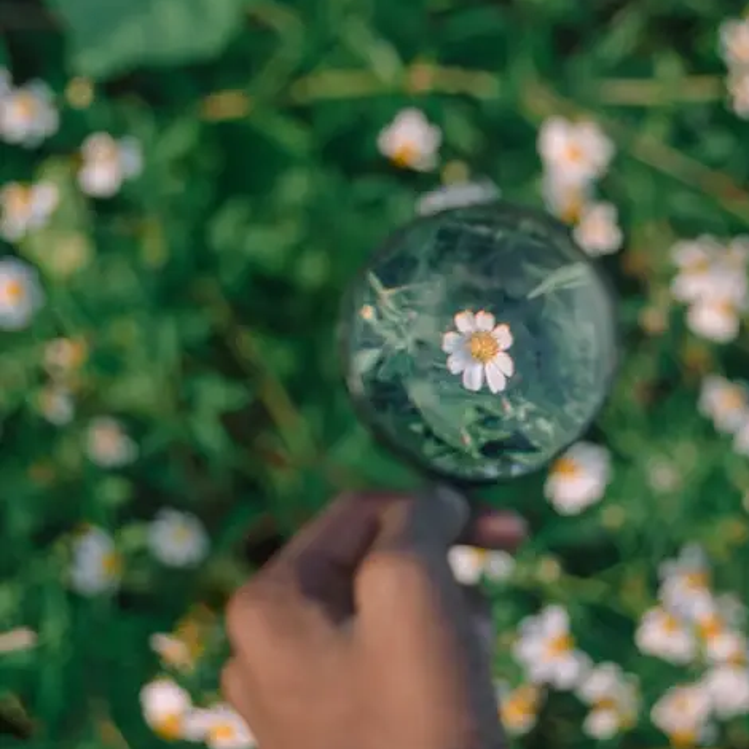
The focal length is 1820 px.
**Question:** Which one is farther, camera-wise: the magnifying glass or the spot at pixel 426,8?
**Answer:** spot at pixel 426,8

**Question:** Would the spot at pixel 101,329 be more than 40 centimetres from the camera in this shot?
**Answer:** yep

**Question:** Tell me the distance between the camera and the white daisy flower at 550,649. In centimeters, please.
**Answer:** 68.0

